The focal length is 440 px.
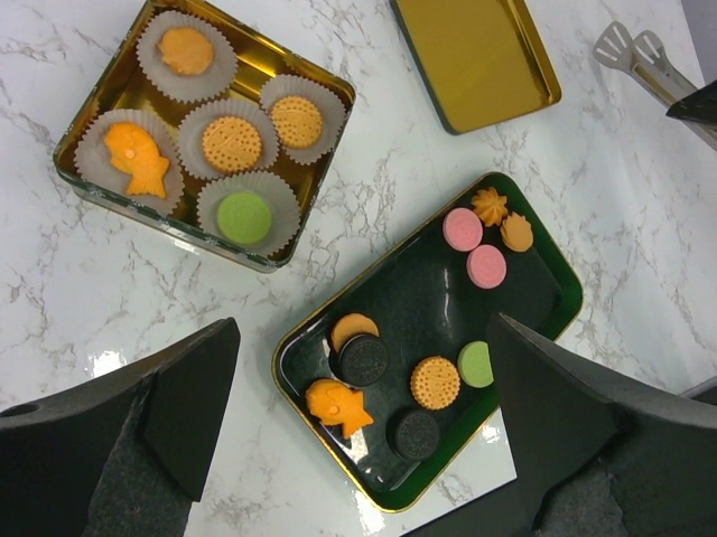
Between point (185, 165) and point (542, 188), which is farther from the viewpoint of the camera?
point (542, 188)

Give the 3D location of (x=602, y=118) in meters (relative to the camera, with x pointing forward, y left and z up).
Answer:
(0.561, -0.306, 0.196)

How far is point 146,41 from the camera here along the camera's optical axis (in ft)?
1.115

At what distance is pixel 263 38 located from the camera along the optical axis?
0.349m

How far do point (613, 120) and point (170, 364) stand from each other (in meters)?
0.635

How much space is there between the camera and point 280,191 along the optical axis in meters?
0.361

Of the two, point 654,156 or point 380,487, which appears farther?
point 654,156

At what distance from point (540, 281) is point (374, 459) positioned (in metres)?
0.258

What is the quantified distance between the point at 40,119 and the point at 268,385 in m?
0.270

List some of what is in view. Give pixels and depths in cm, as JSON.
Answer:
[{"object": "tin", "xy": [340, 92], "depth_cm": 38.1}]

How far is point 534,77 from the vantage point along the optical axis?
52.5 cm

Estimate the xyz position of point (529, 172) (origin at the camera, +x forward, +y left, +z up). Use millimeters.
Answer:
(501, -188, 111)

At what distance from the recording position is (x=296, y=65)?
366 millimetres

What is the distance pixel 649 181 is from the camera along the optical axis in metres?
0.577

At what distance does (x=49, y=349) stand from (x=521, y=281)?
1.401ft

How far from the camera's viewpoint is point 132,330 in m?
0.332

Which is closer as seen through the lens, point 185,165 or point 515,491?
point 185,165

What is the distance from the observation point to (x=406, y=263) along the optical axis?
422 mm
